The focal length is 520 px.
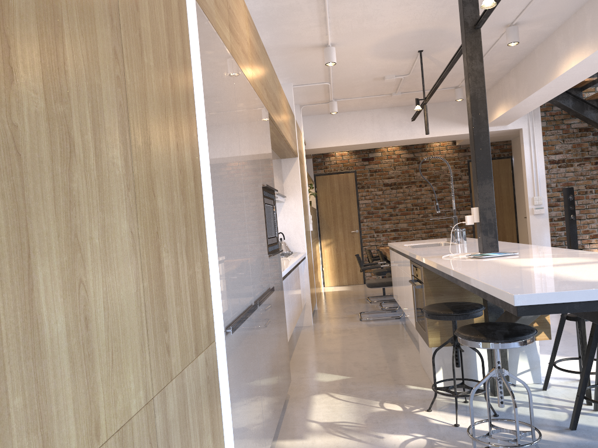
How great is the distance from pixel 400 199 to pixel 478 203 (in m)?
6.41

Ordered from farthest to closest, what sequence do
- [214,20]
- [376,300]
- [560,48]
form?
[376,300], [560,48], [214,20]

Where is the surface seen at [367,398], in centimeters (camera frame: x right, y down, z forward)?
(46, 111, 344)

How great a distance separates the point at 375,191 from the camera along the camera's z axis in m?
9.66

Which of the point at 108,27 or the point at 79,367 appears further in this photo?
the point at 108,27

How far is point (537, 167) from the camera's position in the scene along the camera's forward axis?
303 inches

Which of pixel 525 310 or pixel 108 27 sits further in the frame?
pixel 525 310

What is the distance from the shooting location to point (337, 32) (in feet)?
15.1

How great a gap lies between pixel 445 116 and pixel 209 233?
6819 mm

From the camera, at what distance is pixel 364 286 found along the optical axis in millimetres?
9327

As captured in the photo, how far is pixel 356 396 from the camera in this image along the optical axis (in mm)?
3496

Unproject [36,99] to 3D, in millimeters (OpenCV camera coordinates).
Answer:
(-391, -197, 770)

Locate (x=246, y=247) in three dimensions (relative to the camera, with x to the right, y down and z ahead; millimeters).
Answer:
(-238, 69, 2354)

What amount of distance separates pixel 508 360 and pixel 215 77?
268 centimetres

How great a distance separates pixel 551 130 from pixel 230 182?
23.0 feet

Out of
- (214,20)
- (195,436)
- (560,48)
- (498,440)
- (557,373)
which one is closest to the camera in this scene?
(195,436)

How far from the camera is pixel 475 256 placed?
2972 millimetres

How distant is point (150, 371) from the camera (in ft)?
3.66

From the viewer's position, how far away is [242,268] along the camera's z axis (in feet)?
7.24

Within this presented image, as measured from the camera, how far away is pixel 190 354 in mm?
1405

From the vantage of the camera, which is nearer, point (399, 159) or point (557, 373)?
point (557, 373)

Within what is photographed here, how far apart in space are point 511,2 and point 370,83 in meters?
2.29
